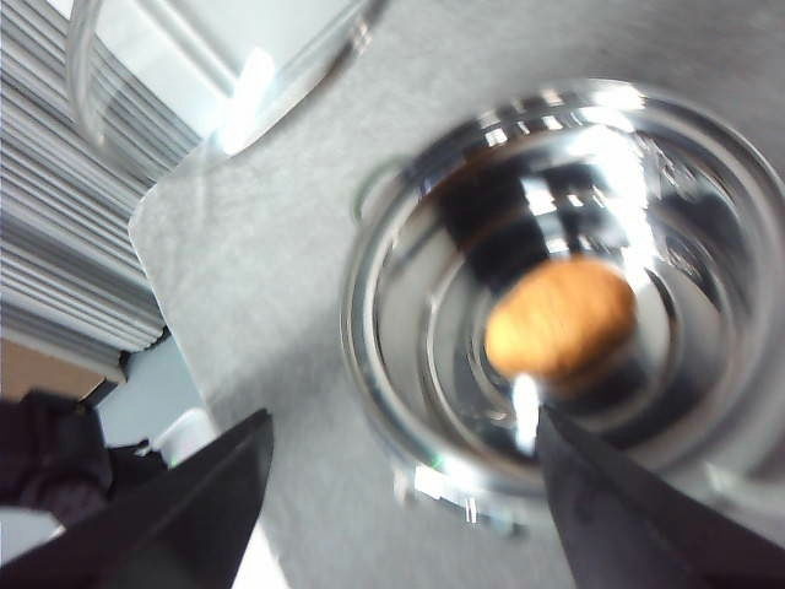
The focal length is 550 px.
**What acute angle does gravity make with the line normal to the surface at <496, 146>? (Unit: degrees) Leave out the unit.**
77

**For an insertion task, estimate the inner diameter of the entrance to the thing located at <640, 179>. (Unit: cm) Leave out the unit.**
22

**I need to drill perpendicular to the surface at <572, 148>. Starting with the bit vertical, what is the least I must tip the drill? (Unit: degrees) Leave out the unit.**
83

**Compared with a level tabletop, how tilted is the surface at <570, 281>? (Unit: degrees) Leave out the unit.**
10

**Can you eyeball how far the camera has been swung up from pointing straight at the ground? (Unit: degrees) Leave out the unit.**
36

